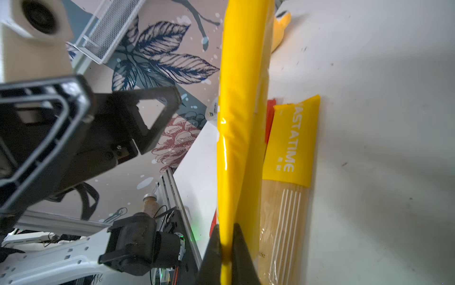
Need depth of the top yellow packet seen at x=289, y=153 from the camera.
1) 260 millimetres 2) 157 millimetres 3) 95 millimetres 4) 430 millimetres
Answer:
1) 260 millimetres
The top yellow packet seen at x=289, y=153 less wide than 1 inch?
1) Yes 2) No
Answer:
2) No
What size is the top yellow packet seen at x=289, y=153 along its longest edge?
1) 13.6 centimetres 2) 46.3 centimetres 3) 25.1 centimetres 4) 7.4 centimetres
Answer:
1) 13.6 centimetres
